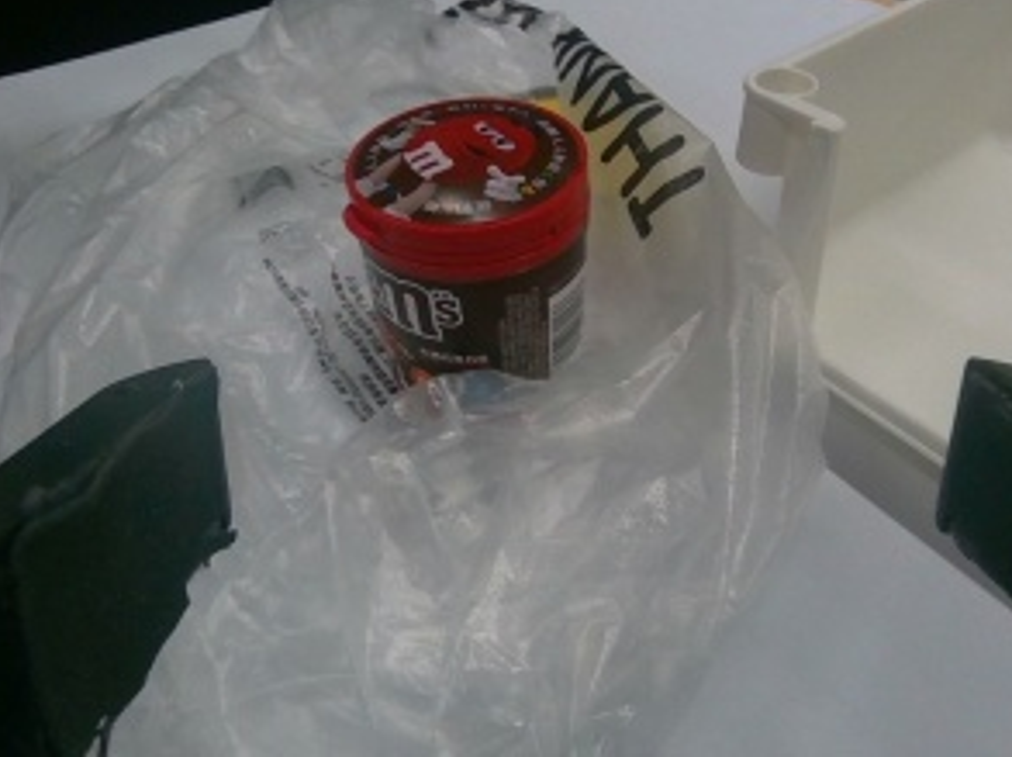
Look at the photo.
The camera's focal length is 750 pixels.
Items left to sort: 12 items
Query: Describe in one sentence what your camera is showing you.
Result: A small M&M's tub with a red top sits on a crumpled clear plastic bag on a pale surface, with an off-white bin to the right and dark gripper jaws at both sides.
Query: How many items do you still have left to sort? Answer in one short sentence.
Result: I have 12 items left to sort.
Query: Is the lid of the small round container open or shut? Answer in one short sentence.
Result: The lid is shut.
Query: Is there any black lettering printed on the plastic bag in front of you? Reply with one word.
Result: Yes
Query: For the log: distance between the red lid @ (x=471, y=240) and the bag @ (x=478, y=534)? Measure in cm. Leave out the unit.
Result: 6.7
